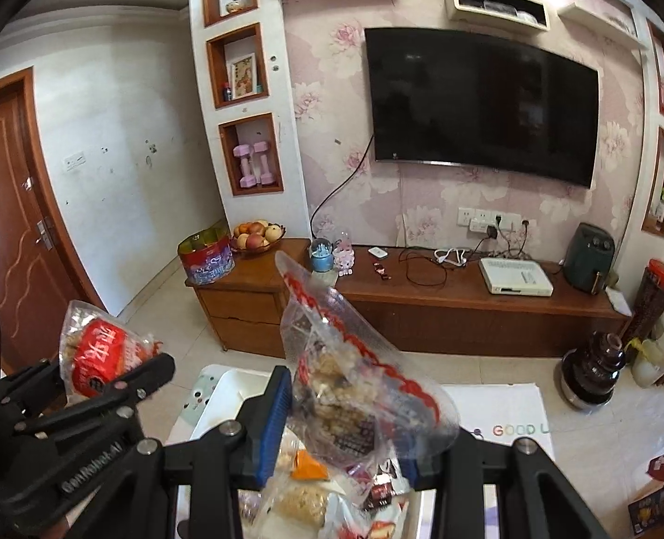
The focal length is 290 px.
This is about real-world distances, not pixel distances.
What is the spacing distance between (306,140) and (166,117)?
170.7 centimetres

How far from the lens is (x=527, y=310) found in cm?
99.3

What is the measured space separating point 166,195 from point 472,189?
7.692 ft

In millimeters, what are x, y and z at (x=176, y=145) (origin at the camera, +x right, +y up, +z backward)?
(-1422, 1184, -2180)

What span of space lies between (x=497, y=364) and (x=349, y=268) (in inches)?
34.12

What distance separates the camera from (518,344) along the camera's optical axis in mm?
1118

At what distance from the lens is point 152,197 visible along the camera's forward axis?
2018 millimetres

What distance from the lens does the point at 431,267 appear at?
50.34 inches

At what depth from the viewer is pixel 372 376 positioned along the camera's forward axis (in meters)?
0.09

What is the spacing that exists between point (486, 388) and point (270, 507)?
40.2 centimetres

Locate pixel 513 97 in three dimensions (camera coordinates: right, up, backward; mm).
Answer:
(749, 751, -864)

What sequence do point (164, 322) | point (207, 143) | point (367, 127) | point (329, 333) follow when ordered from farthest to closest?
point (207, 143) > point (164, 322) > point (367, 127) > point (329, 333)

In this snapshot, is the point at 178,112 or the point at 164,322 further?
the point at 178,112

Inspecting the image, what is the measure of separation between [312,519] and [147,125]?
104.60 inches

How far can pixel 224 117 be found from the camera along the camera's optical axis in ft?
3.78

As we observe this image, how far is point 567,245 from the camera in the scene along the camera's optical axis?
1160mm

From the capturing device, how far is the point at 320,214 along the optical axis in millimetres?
1469

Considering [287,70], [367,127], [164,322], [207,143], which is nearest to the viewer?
[287,70]

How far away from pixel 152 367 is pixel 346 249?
1.25 meters

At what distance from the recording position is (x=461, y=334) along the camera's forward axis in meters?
1.16

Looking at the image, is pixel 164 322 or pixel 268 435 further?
pixel 164 322

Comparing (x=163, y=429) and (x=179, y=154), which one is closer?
(x=163, y=429)

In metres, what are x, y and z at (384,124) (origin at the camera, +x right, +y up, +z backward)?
(0.218, 0.626, -1.096)
